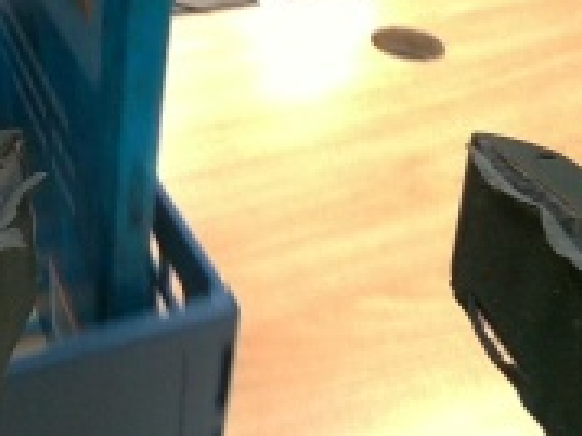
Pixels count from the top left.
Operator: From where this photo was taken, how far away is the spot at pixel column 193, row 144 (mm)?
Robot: 359
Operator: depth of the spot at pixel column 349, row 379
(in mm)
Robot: 259
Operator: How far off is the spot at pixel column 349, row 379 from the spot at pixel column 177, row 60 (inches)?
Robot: 9.7
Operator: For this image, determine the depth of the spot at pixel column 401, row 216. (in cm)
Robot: 33.5
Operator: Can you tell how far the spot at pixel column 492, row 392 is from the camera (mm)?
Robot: 264
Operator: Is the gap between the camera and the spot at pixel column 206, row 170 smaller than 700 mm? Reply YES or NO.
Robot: YES
